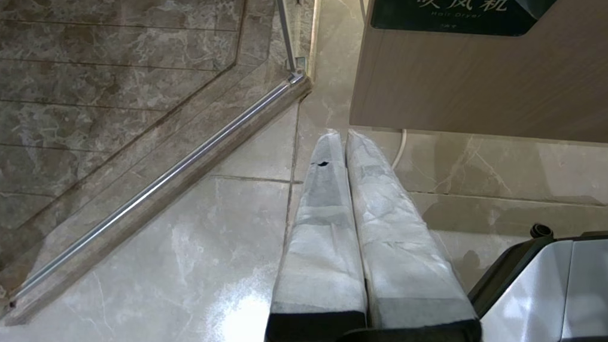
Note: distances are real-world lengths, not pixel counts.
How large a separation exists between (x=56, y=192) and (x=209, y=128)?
0.269 metres

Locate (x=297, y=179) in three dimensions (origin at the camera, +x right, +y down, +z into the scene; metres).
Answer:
(-0.012, 0.015, 0.643)

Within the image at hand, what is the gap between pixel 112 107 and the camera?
662 millimetres

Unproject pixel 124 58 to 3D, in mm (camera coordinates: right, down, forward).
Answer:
(-321, -199, 685)

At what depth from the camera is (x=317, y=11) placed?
685mm

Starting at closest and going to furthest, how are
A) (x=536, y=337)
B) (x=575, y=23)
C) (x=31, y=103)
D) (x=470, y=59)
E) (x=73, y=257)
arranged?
1. (x=575, y=23)
2. (x=470, y=59)
3. (x=536, y=337)
4. (x=73, y=257)
5. (x=31, y=103)

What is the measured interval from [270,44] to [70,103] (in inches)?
14.22

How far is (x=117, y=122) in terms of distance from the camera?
2.149 feet

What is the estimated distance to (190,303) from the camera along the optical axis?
0.601m

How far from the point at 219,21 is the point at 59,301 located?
536mm

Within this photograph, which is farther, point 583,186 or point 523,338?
point 583,186

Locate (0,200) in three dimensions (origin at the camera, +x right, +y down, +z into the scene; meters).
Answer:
(-0.496, 0.049, 0.634)

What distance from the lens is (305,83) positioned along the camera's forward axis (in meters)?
0.653

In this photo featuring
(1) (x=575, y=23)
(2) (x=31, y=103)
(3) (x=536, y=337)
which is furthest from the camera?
(2) (x=31, y=103)

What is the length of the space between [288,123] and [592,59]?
46.2 centimetres

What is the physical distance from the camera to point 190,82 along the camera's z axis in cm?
67.1

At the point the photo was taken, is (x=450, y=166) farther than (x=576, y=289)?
Yes

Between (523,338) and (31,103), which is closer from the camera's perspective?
(523,338)

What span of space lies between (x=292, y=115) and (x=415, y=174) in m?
0.230

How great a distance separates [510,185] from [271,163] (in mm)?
392

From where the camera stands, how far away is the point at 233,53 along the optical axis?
0.684 meters

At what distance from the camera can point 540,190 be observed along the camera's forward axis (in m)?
0.622

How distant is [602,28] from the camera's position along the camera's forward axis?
23.0 centimetres
